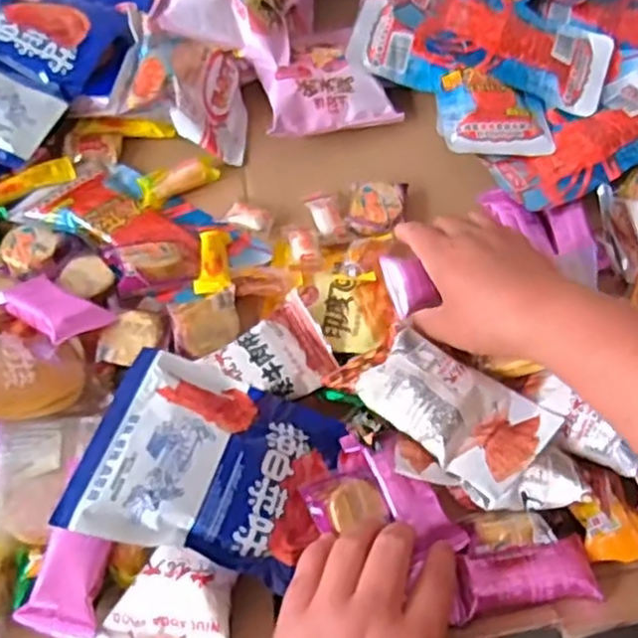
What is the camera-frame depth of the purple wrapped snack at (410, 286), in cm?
50.9
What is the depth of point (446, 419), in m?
0.434
